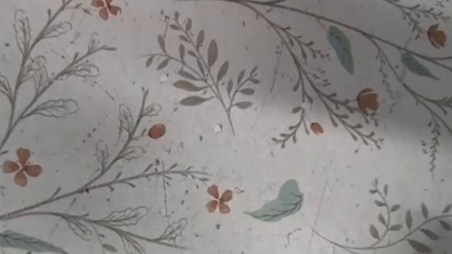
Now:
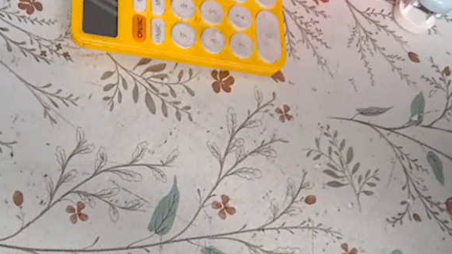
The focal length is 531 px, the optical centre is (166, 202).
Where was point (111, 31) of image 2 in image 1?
out of view
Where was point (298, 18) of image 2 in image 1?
out of view
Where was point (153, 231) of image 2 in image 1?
out of view
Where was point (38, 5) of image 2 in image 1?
out of view
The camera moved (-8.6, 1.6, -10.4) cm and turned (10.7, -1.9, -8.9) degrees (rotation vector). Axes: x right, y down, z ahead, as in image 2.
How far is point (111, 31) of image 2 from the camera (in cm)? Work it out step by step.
Match in image 1: out of view, so can't triangulate
Depth: about 31.5 cm
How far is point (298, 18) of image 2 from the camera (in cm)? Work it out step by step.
Match in image 1: out of view, so can't triangulate
Depth: about 36.9 cm
